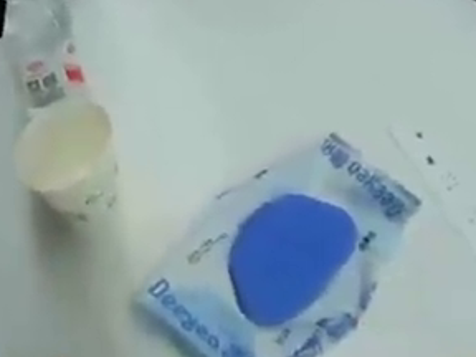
Find the true width of the wipes pack.
Close to 5.3 in.
From where this photo was taken, how far away is the paper cup?
About 7.5 in.
